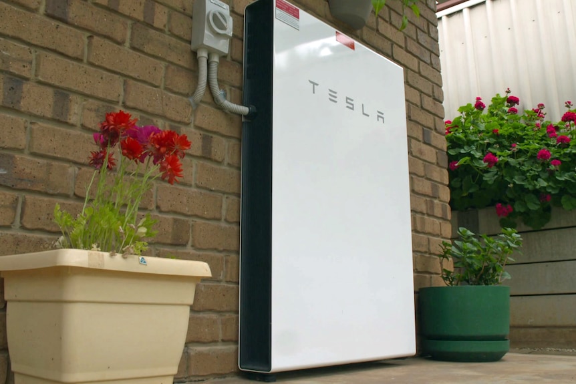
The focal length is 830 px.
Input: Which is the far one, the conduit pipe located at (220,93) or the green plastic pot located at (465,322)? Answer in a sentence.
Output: Between the conduit pipe located at (220,93) and the green plastic pot located at (465,322), the more distant from the lens is the green plastic pot.
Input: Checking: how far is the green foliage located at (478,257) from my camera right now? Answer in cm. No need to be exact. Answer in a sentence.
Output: In camera coordinates, the green foliage located at (478,257) has a depth of 282 centimeters.
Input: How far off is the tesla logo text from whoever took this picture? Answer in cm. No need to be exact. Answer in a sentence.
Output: Along the camera's viewing axis, the tesla logo text is 263 centimeters out.
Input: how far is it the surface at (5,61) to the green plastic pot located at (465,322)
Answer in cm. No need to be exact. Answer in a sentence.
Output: The 3D distance between the surface at (5,61) and the green plastic pot located at (465,322) comes to 162 centimeters.
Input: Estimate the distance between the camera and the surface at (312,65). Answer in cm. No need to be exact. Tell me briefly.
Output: The surface at (312,65) is at a depth of 250 centimeters.
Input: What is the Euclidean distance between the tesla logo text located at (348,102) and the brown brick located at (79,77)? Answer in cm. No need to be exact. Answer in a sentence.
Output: The straight-line distance between the tesla logo text located at (348,102) and the brown brick located at (79,77) is 90 centimeters.
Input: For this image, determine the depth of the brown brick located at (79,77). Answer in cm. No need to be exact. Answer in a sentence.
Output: The camera depth at the brown brick located at (79,77) is 208 centimeters.
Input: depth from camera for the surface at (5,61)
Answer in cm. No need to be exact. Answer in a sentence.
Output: The distance from the camera to the surface at (5,61) is 196 centimeters.
